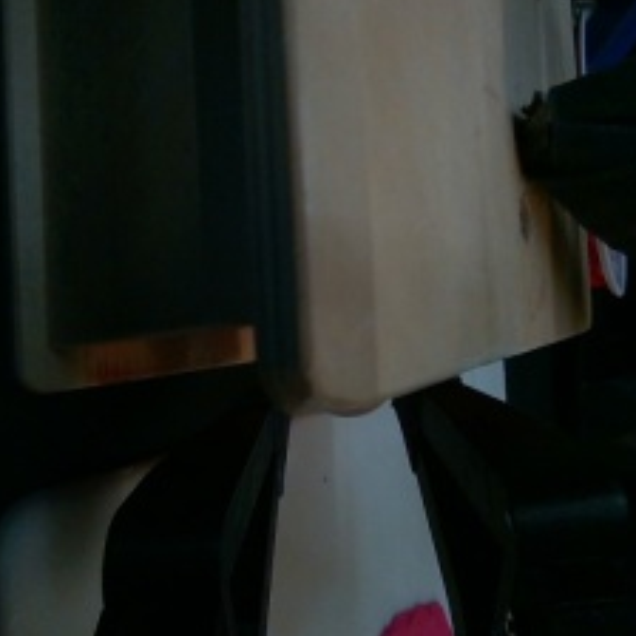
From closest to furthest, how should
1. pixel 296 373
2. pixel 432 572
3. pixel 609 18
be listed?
1. pixel 296 373
2. pixel 609 18
3. pixel 432 572

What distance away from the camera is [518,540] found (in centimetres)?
7.1

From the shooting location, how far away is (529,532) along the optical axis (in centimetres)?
7.1

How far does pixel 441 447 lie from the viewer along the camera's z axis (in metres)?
0.105

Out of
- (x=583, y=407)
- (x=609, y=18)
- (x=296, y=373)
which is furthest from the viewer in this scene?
(x=583, y=407)

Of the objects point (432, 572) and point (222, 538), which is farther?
point (432, 572)

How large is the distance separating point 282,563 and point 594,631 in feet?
0.437

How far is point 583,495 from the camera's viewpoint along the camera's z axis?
0.072 metres

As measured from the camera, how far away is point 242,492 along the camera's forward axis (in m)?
0.082

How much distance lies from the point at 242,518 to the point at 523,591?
4.9 centimetres

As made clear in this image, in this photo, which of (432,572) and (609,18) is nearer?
(609,18)

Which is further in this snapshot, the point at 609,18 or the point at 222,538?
the point at 609,18

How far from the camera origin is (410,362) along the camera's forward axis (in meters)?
0.075

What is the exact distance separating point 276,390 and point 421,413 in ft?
0.213

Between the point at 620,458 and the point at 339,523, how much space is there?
0.410m

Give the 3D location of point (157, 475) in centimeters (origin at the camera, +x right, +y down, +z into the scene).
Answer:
(-3.0, 2.2, 8.5)

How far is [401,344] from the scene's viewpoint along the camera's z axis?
0.073 m

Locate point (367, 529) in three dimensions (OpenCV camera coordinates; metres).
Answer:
(0.024, 0.077, 0.216)

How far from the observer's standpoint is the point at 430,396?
4.33 inches

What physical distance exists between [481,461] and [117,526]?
0.064 meters

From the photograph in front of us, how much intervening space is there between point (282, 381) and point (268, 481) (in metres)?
0.061

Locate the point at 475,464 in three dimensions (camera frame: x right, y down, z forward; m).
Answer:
(0.031, 0.021, 0.085)

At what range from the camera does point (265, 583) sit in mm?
105
